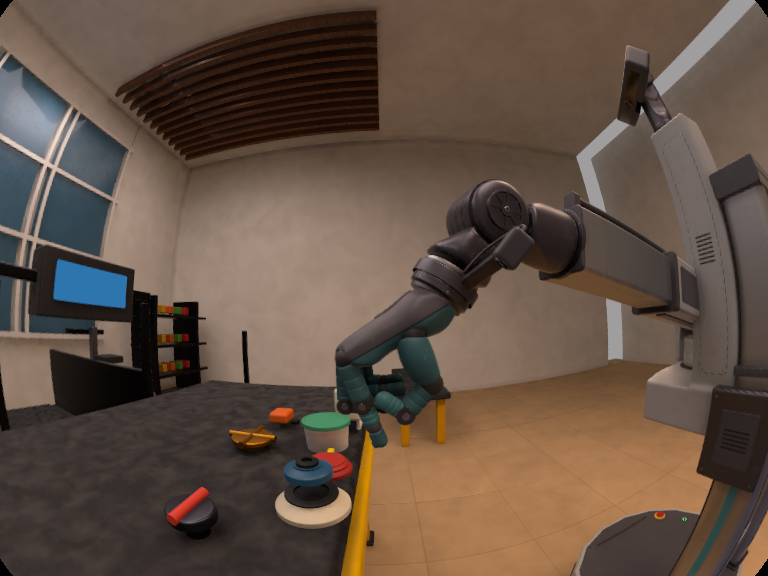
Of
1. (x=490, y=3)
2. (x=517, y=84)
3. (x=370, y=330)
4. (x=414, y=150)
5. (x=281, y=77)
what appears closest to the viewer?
(x=370, y=330)

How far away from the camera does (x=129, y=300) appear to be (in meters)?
1.029

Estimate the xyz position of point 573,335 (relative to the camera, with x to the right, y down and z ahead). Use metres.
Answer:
(3.175, 0.796, 3.969)

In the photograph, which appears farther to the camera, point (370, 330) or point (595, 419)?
point (595, 419)

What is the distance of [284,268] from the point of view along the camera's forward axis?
4111 millimetres

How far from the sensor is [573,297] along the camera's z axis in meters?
4.051

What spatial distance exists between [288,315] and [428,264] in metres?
4.074

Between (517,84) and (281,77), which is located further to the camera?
(517,84)

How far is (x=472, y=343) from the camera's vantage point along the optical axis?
396.8 cm

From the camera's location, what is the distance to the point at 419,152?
436.6 centimetres

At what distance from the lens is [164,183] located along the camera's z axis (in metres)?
3.684

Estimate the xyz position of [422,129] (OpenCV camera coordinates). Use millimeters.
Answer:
(631, -2596, 4116)

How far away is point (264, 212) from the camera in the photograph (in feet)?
13.885

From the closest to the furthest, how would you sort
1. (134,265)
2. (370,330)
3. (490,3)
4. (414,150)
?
(370,330)
(490,3)
(134,265)
(414,150)

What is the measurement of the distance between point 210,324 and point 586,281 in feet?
15.946

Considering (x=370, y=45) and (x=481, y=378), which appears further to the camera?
(x=481, y=378)

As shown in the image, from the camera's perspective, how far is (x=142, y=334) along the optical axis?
47.65 inches

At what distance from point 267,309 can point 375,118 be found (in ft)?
10.783

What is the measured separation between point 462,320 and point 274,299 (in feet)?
9.227

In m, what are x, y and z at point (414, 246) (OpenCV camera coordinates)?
(0.452, -0.615, 4.152)

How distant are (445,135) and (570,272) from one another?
483.9 centimetres

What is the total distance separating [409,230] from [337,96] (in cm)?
221.8

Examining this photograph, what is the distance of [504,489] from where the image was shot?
4.175ft
